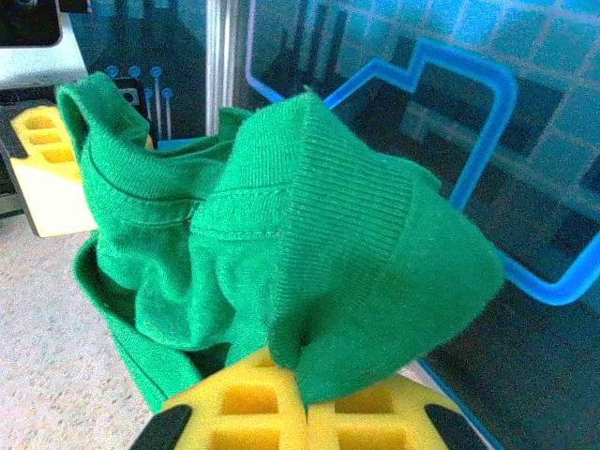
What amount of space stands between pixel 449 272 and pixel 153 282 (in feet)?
0.372

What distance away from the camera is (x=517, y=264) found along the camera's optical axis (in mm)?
312

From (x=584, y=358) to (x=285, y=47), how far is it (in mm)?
514

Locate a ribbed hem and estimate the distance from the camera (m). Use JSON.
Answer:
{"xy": [356, 244], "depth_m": 0.066}

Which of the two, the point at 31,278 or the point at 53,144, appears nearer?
the point at 53,144

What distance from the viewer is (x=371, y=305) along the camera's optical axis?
0.219 ft

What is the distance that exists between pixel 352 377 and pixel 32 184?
13.9cm

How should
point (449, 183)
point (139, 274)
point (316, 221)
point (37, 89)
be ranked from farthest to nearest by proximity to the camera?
point (449, 183), point (37, 89), point (139, 274), point (316, 221)

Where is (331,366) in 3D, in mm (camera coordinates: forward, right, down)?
(68, 6, 25)

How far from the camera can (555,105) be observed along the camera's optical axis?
0.266 m

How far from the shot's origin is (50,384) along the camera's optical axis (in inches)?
12.60

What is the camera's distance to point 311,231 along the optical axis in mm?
65

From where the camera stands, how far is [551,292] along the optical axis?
292 mm

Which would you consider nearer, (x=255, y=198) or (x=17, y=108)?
(x=255, y=198)

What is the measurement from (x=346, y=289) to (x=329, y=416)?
0.022 m

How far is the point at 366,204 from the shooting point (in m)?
0.065

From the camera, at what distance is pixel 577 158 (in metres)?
0.261

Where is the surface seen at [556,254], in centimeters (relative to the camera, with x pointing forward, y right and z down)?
(28.5, 20.0, 2.0)
